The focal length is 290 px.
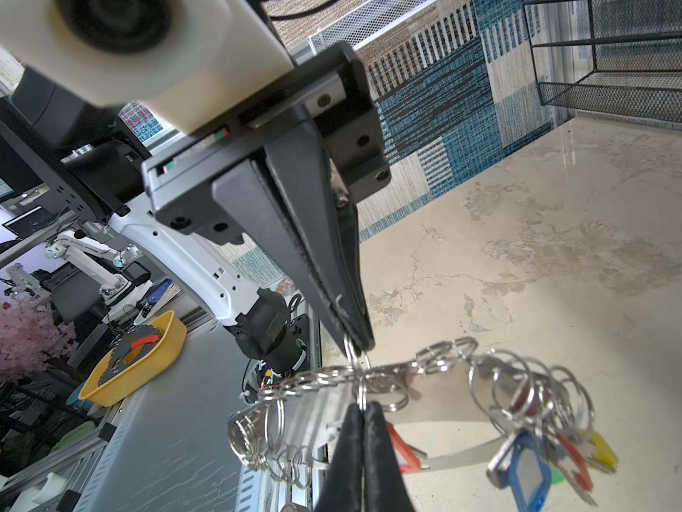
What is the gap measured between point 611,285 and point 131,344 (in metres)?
1.026

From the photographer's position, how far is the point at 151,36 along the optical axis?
2.48 inches

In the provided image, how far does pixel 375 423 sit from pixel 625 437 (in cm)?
30.8

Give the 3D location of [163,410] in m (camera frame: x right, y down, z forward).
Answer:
(-0.370, 0.304, 0.641)

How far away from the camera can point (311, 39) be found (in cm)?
51.1

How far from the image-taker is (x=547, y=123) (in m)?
0.692

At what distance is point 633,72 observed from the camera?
1.571ft

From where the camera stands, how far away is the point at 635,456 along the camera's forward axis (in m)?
0.226

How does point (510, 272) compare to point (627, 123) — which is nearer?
point (510, 272)

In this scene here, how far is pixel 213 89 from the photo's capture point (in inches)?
4.15

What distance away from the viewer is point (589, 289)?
13.45 inches

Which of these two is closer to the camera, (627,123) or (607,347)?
(607,347)

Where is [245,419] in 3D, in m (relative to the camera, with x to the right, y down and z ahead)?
(-0.040, 0.065, 0.127)

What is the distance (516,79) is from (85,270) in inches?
59.97

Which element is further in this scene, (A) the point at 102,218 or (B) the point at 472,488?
(A) the point at 102,218

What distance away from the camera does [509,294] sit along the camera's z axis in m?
0.396

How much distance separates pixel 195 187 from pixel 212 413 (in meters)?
0.556

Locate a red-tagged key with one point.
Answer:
(403,449)
